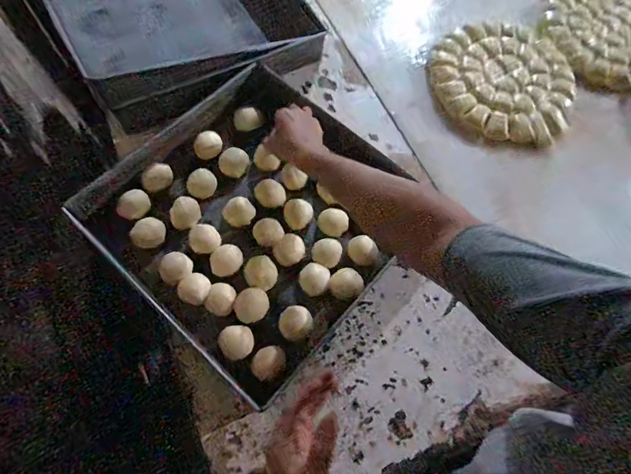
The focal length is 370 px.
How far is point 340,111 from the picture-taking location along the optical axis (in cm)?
70.2

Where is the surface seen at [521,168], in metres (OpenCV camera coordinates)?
(0.383, -0.127, 0.695)

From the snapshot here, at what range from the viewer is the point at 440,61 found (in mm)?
728

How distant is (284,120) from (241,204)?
0.150 meters

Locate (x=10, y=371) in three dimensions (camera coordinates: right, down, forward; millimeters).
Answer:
(-578, 255, 708)

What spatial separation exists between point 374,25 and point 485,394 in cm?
73.5

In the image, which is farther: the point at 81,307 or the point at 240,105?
the point at 81,307

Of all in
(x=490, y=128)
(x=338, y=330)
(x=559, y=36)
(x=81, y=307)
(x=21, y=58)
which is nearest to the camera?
(x=338, y=330)

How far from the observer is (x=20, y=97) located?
98.9cm

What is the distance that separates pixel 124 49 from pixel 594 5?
3.150ft

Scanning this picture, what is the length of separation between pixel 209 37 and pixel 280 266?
500 mm

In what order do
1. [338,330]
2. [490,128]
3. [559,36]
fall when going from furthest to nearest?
[559,36] → [490,128] → [338,330]

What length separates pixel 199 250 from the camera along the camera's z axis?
578mm

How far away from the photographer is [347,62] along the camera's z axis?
743mm

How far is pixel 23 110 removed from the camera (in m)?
0.991

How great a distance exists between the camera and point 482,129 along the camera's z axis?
2.254 ft

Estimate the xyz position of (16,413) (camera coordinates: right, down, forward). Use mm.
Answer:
(-542, 320, 678)

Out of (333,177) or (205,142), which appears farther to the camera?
(205,142)

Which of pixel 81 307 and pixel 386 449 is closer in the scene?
pixel 386 449

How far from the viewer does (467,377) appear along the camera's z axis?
527mm

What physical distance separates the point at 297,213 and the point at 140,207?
248 mm

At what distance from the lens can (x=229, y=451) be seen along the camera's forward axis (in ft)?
1.586
